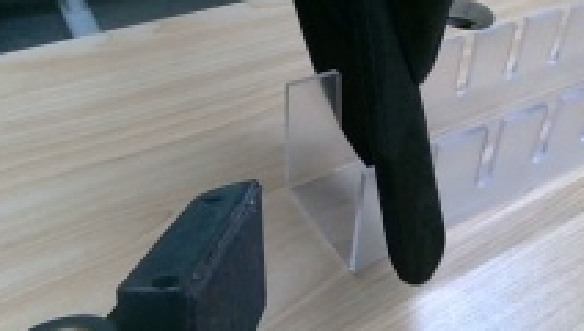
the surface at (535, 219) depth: 0.31 metres
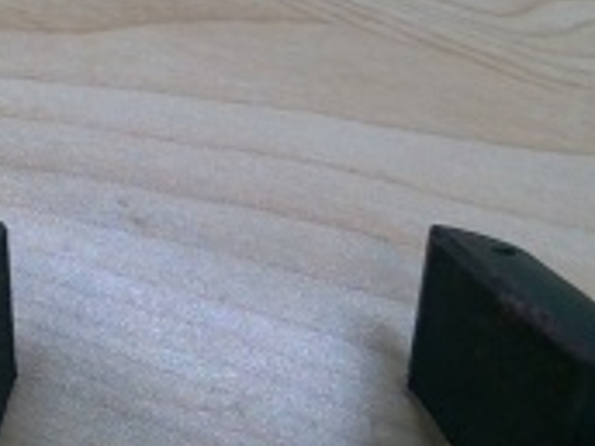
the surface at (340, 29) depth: 0.15 metres
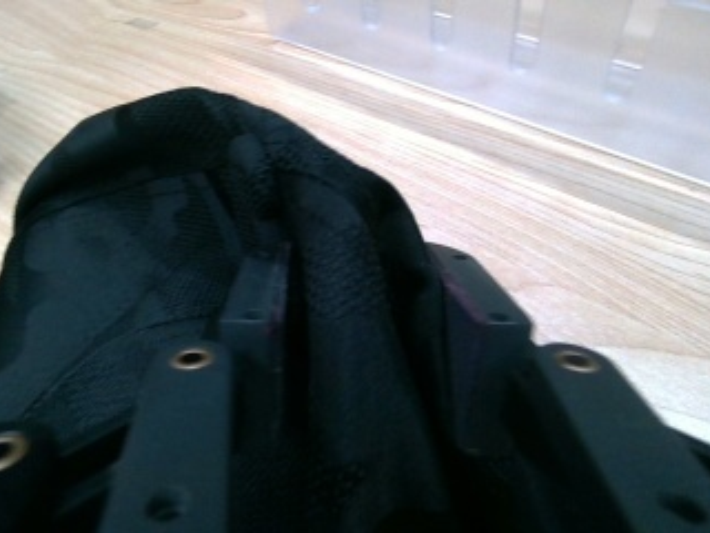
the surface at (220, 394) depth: 0.06 metres
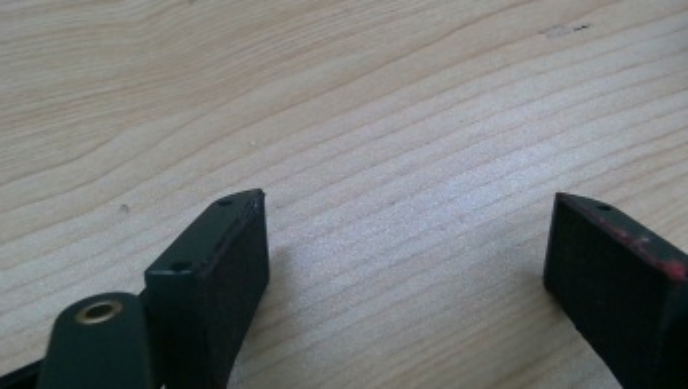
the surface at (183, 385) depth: 0.07 metres
